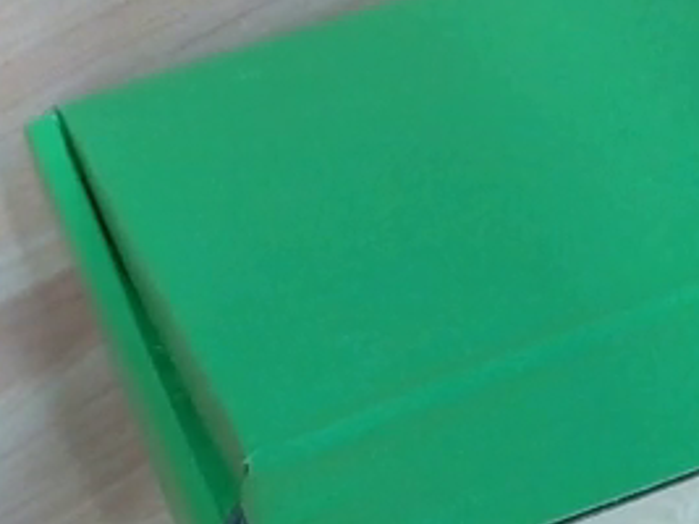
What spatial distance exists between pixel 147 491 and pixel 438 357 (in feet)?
0.28

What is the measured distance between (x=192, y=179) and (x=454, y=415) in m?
0.06

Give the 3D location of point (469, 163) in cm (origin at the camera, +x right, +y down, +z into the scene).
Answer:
(1.6, -1.3, 16.0)

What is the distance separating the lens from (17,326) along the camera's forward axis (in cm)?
19.7

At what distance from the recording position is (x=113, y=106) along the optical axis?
18.1 centimetres

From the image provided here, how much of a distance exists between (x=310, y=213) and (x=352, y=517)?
5.1 cm

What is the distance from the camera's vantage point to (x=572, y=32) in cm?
18.3

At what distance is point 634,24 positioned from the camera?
7.25 inches

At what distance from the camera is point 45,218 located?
20.0 centimetres

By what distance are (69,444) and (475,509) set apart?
10.2 centimetres

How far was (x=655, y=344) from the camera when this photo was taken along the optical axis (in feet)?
0.44

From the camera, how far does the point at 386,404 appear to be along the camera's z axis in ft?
0.42

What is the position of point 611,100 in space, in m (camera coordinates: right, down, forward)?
(0.038, -0.023, 0.170)

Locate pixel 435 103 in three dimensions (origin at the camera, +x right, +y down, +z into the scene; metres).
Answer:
(0.012, -0.023, 0.172)

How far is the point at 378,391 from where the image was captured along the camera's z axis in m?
0.13

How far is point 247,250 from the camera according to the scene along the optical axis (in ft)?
0.49
